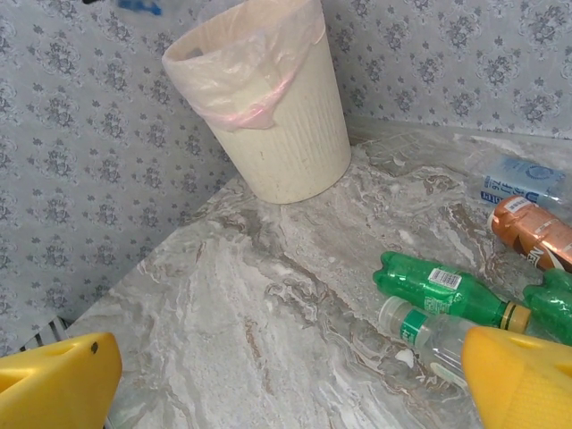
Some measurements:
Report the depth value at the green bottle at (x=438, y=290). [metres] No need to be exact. 0.37 metres
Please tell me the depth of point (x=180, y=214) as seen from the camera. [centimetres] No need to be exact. 80 centimetres
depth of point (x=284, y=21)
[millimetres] 447 millimetres
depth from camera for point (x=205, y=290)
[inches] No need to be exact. 23 inches
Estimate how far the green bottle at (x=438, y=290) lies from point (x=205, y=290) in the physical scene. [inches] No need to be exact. 14 inches
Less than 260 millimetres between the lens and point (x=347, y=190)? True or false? false
